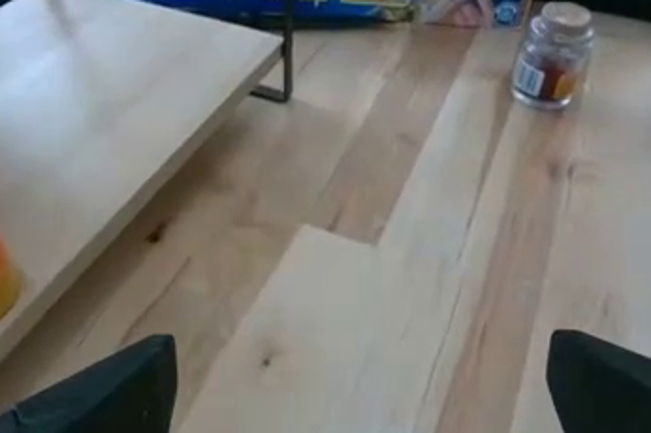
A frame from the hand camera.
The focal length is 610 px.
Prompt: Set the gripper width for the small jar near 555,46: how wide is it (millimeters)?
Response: About 43 millimeters.

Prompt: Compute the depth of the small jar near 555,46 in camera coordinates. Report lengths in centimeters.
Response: I'd say 38.6 centimeters.

